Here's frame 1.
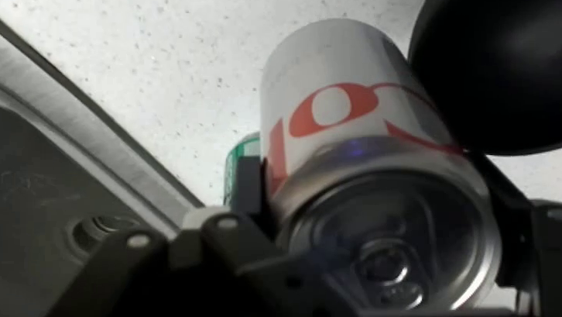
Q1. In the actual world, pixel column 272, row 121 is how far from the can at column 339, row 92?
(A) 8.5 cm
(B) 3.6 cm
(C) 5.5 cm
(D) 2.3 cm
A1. D

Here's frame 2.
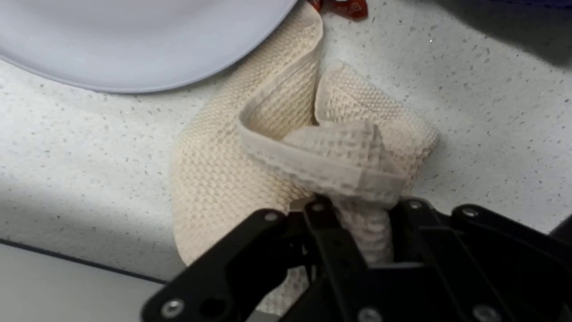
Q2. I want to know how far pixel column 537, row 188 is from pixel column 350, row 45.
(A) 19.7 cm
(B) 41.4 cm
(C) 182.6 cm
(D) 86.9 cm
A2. A

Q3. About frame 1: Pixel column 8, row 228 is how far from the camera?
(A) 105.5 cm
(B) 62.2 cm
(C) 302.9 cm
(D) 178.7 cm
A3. B

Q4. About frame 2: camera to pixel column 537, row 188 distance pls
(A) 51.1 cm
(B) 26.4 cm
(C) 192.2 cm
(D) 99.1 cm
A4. B

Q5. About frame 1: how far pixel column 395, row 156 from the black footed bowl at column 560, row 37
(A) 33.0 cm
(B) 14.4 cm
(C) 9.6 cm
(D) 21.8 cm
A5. D

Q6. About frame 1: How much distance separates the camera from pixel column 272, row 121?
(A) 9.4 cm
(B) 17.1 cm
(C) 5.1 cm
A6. B

